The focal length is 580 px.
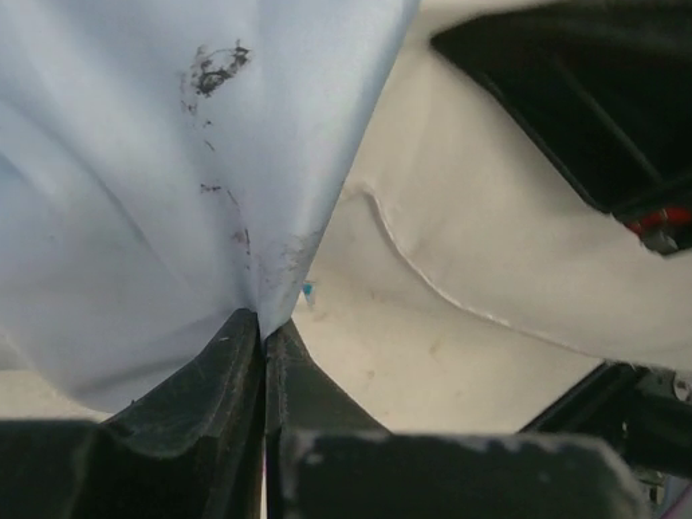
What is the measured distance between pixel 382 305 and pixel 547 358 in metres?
0.178

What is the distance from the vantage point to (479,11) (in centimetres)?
17.3

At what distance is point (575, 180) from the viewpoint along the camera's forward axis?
198mm

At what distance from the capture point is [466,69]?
18.8 cm

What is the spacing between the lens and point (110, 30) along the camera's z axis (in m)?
0.158

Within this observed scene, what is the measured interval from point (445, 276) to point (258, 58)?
0.442 feet

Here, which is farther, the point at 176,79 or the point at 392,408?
the point at 392,408

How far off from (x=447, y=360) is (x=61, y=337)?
0.274 meters

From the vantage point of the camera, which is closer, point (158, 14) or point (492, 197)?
point (158, 14)

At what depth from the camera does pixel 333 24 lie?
147 mm

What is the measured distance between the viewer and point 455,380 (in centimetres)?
42.0

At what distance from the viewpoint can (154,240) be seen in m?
0.175

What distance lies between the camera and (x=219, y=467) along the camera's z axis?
0.072 metres

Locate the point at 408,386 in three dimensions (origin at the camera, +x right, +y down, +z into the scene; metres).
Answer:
(0.041, 0.085, 0.393)

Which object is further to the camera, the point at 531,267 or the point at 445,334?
the point at 445,334

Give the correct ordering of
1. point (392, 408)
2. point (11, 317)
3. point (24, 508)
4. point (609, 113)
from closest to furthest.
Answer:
1. point (24, 508)
2. point (609, 113)
3. point (11, 317)
4. point (392, 408)

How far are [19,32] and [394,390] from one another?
30.2 cm

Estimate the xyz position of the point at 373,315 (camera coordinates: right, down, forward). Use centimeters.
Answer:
(1.7, 3.6, 37.6)

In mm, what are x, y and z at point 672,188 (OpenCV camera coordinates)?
(91, -20, 171)

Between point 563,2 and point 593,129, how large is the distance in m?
0.039

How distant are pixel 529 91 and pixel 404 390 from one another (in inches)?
9.85

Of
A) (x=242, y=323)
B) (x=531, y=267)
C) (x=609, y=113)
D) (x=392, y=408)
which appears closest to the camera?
(x=242, y=323)

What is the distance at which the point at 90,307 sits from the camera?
204 mm
